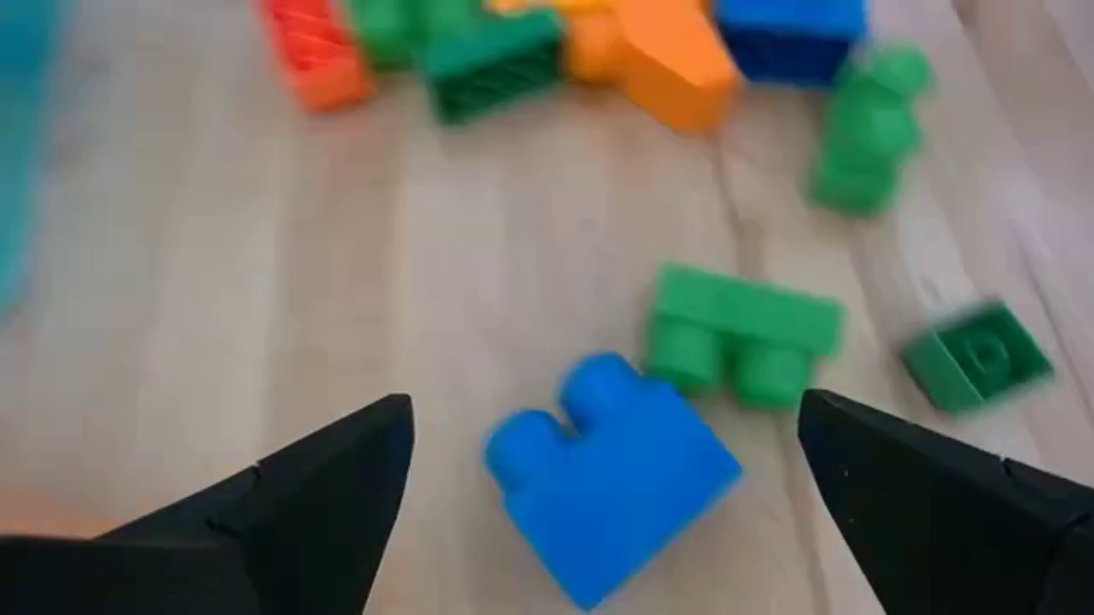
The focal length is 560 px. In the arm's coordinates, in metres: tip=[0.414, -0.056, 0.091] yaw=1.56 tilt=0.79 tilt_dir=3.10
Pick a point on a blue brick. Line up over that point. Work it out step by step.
Blue brick: at (611, 472)
Spot straight below the gripper: (581, 465)
Error right in the image ≈ 0.009 m
Error up in the image ≈ -0.002 m
Image right, in the arm's axes = (cos(yaw), sin(yaw)) = (cos(1.56), sin(1.56)) = (0.011, 1.000)
Image up, in the arm's axes = (-sin(yaw), cos(yaw)) = (-1.000, 0.011)
Move = error right × image right + error up × image up = 0.009 × (0.011, 1.000) + (-0.002) × (-1.000, 0.011) = (0.002, 0.009) m
Target = tip + move = (0.414, -0.056) + (0.002, 0.009) = (0.416, -0.047) m
Length of the move = √(0.002² + 0.009²) = 0.009 m
Lined up already (within 0.02 m)? 0.009 < 0.02, so yes
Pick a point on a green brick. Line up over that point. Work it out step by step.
Green brick: at (742, 328)
Spot straight below the gripper: (581, 465)
Error right in the image ≈ 0.055 m
Error up in the image ≈ 0.043 m
Image right, in the arm's axes = (cos(yaw), sin(yaw)) = (cos(1.56), sin(1.56)) = (0.011, 1.000)
Image up, in the arm's axes = (-sin(yaw), cos(yaw)) = (-1.000, 0.011)
Move = error right × image right + error up × image up = 0.055 × (0.011, 1.000) + 0.043 × (-1.000, 0.011) = (-0.042, 0.055) m
Target = tip + move = (0.414, -0.056) + (-0.042, 0.055) = (0.372, -0.001) m
Length of the move = √((-0.042)² + 0.055²) = 0.069 m
Lined up already (within 0.02 m)? 0.069 ≥ 0.02, so no
